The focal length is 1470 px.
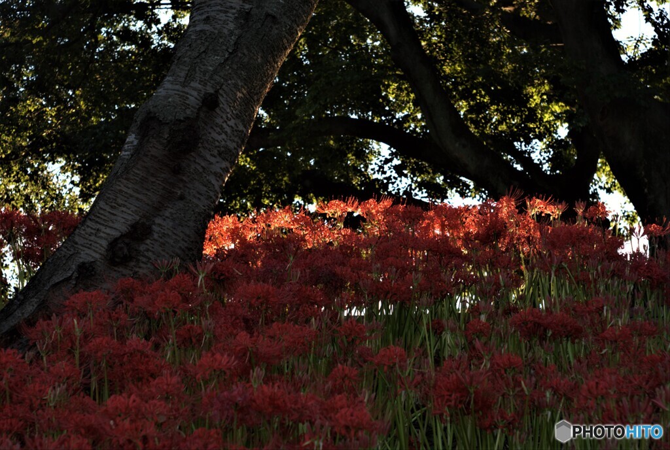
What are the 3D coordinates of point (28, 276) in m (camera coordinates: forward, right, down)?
(12.31, -2.57, 0.43)

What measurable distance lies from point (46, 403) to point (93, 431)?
896 millimetres

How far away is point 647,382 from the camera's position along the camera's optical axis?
579 centimetres

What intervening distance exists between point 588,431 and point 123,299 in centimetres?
373

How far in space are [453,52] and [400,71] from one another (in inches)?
53.0

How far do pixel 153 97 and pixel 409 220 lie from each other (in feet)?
7.80

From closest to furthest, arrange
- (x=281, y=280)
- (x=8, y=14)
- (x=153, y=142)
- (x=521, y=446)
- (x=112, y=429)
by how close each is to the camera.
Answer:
(x=112, y=429), (x=521, y=446), (x=281, y=280), (x=153, y=142), (x=8, y=14)

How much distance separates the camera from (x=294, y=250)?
10.4 metres

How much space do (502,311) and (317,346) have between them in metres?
1.45

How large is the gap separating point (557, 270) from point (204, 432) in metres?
6.26

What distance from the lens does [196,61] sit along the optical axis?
11.5 metres

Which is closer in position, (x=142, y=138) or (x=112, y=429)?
(x=112, y=429)

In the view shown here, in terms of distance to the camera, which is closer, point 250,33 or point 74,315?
point 74,315

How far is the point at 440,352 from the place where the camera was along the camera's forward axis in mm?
8937

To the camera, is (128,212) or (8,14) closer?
(128,212)

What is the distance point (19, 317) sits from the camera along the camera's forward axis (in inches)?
367

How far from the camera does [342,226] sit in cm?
1220

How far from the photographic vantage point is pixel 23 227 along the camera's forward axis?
12383mm

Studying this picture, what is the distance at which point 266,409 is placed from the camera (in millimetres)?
4621

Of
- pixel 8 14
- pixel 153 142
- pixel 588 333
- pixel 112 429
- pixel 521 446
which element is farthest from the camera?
pixel 8 14

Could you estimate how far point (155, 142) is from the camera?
35.4 feet

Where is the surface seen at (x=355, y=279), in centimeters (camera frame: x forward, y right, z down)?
(829, 12, 31)

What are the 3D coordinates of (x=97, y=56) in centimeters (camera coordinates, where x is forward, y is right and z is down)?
(3350, -543, -384)
